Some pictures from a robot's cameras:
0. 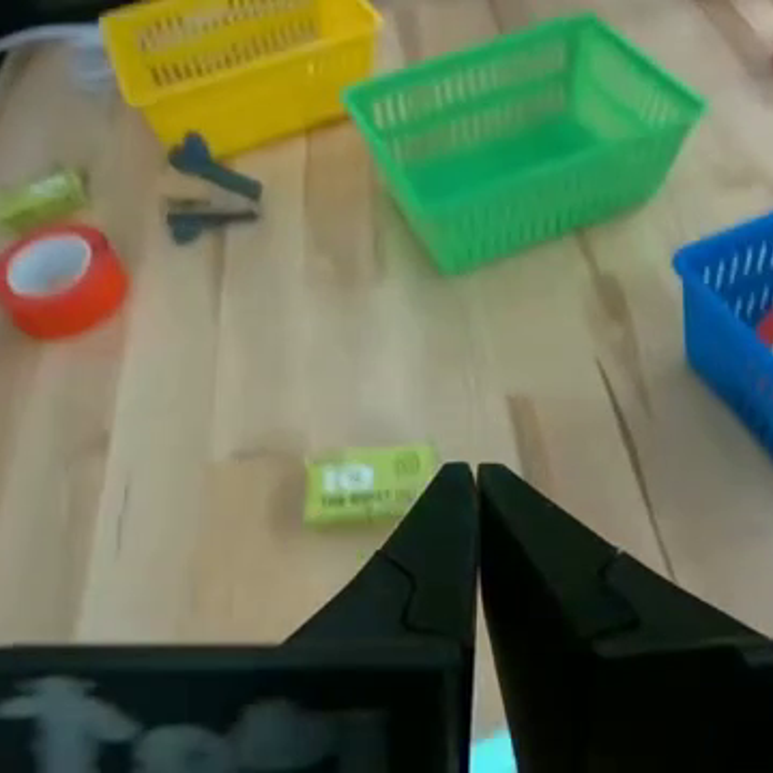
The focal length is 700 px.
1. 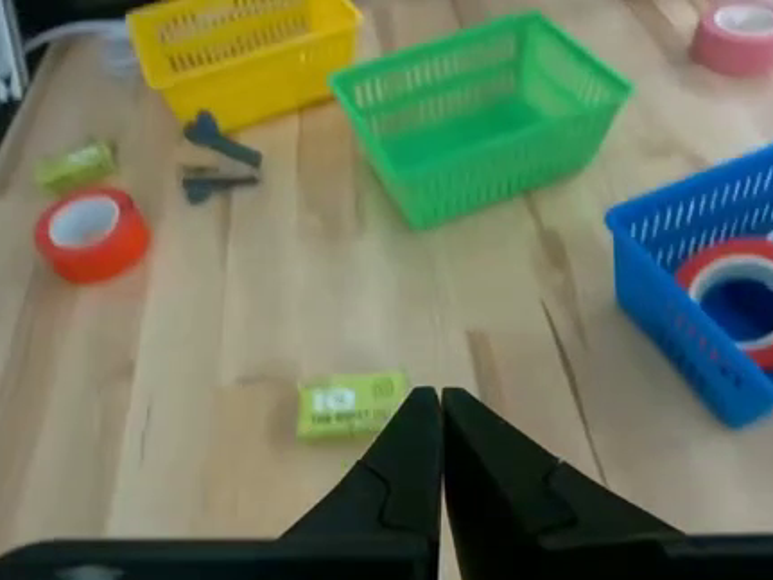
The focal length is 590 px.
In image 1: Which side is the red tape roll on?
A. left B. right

A

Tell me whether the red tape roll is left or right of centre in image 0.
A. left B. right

A

